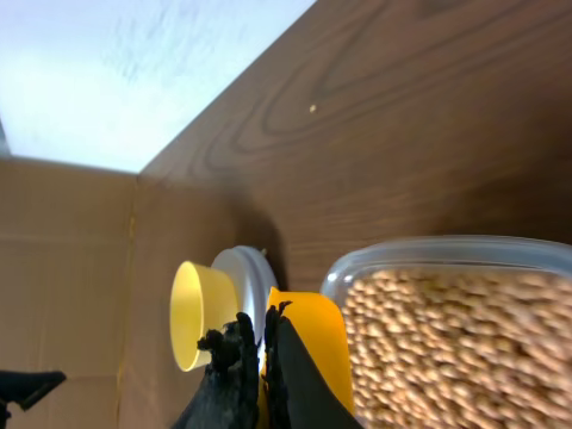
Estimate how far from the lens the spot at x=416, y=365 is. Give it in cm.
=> 20.9 cm
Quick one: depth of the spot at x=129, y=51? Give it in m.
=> 0.517 m
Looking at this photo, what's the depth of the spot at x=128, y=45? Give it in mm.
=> 504 mm
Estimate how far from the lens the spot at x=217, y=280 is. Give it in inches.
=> 16.3 in
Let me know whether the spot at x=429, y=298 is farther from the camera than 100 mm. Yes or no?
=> yes
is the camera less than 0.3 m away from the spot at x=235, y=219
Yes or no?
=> no
